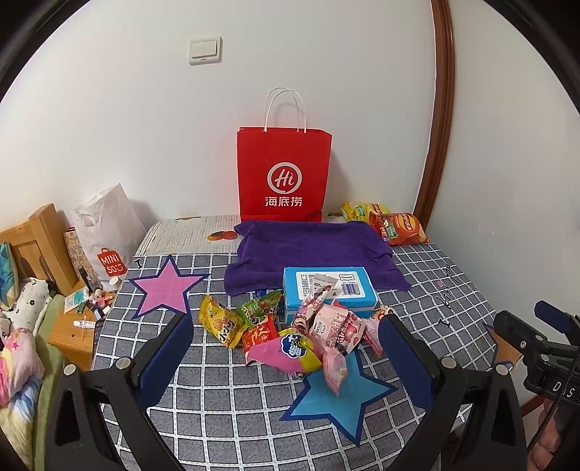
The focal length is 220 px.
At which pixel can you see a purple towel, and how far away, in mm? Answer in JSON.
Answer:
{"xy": [312, 250], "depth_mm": 548}

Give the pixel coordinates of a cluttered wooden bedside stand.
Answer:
(73, 326)

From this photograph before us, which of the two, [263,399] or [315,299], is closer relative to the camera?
[263,399]

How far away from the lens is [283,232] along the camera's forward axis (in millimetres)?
583

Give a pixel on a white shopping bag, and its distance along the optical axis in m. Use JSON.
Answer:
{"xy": [109, 232], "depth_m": 0.475}

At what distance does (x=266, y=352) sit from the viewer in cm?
26.1

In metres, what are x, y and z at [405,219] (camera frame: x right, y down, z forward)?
(0.364, -0.098, 0.601)

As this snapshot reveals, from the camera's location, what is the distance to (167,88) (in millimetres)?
423

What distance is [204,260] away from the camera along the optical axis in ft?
1.603

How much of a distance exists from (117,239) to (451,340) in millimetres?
848

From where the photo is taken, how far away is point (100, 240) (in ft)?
1.550

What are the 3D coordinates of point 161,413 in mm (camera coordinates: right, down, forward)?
(-170, 223, 210)

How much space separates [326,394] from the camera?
0.864 feet

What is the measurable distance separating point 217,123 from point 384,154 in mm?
541

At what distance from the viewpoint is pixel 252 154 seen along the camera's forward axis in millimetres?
478

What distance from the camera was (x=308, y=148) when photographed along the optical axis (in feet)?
1.603

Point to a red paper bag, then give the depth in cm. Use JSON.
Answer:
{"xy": [284, 174], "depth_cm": 52.1}

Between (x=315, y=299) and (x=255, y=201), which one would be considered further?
(x=255, y=201)

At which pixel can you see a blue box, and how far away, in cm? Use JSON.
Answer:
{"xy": [361, 295], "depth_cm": 35.6}

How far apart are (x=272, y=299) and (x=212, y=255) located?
0.748 ft

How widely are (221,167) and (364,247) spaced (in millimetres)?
460

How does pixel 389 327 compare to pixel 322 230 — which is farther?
pixel 322 230

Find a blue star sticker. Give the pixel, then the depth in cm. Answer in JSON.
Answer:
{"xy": [341, 395], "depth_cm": 26.1}
